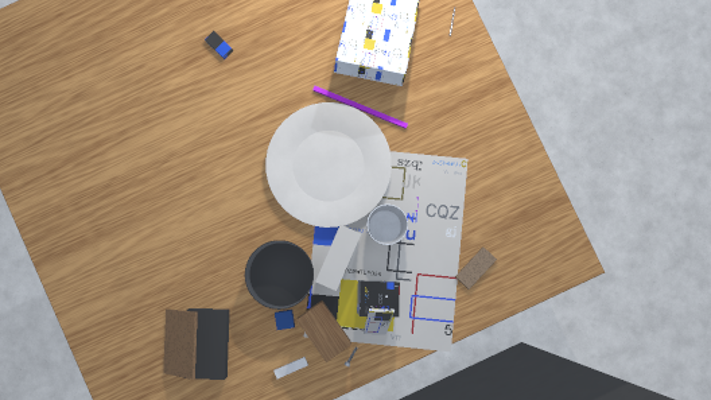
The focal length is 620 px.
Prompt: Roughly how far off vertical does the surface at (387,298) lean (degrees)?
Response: approx. 90 degrees

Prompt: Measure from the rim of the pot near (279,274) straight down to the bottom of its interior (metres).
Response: approx. 0.057 metres

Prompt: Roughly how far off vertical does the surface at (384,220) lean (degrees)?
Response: approx. 89 degrees

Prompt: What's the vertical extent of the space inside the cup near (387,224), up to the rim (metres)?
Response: approx. 0.051 metres

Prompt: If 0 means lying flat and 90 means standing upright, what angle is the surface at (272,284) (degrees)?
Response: approx. 0 degrees

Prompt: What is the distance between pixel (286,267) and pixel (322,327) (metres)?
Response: approx. 0.148 metres

